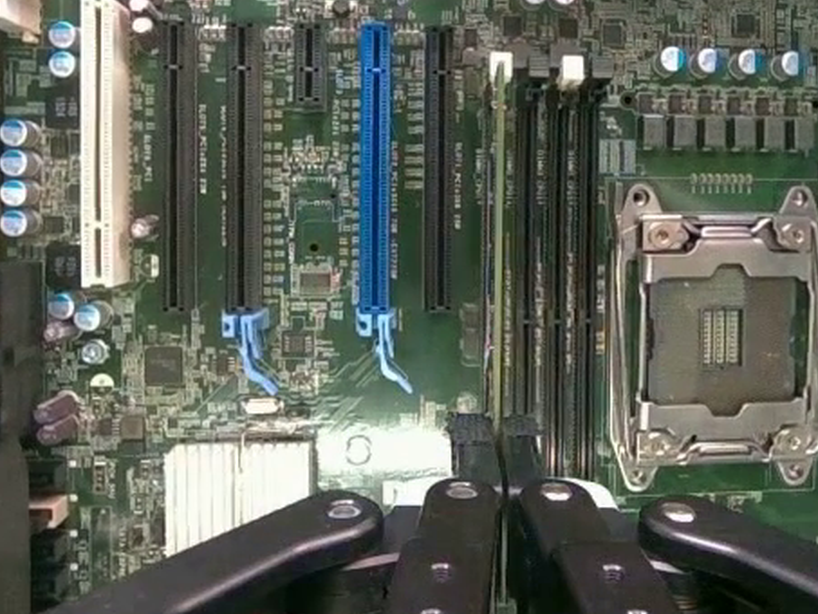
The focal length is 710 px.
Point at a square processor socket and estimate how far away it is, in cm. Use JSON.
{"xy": [721, 342], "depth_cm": 23.8}
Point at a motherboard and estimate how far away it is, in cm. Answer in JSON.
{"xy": [390, 170], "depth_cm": 22.8}
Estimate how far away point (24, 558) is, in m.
0.197
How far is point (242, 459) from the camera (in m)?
0.221
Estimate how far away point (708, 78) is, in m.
0.238
